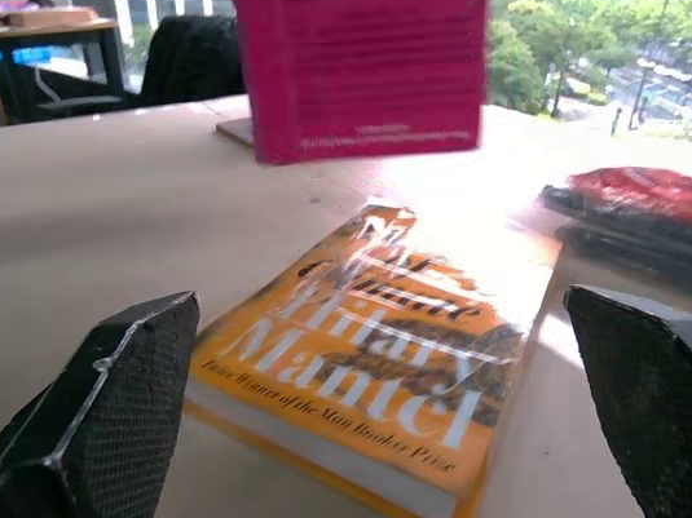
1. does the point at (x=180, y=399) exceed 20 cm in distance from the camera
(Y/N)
N
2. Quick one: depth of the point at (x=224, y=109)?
70.9 cm
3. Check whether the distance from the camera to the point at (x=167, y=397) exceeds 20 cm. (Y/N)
N
